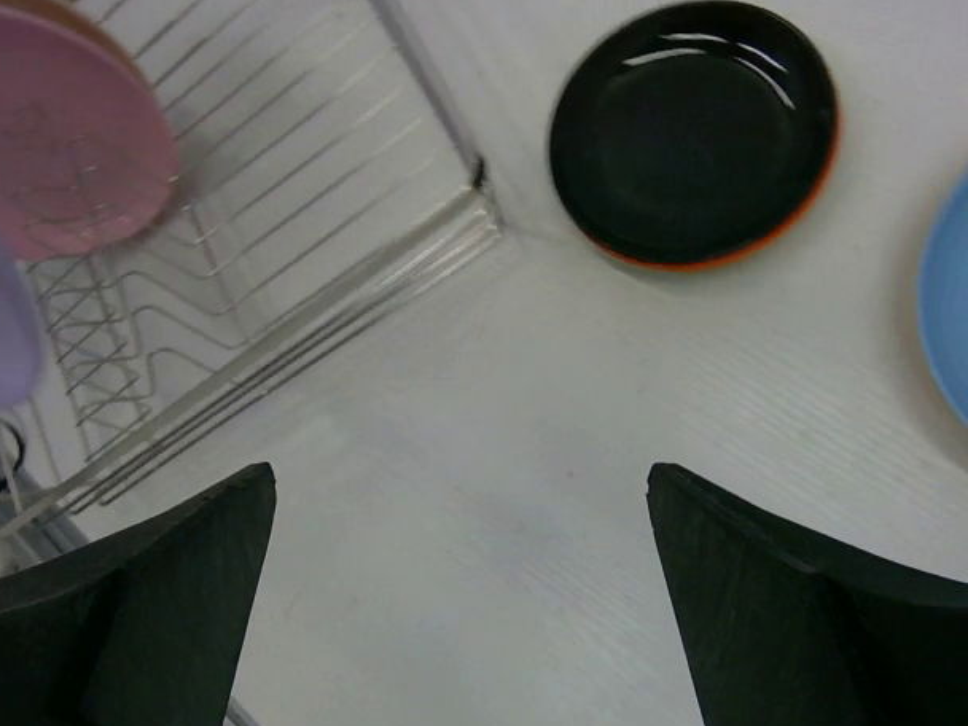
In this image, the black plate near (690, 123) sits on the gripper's right.
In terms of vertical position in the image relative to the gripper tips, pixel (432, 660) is further down.
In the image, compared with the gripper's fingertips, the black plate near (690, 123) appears higher.
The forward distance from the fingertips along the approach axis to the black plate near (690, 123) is 26 centimetres.
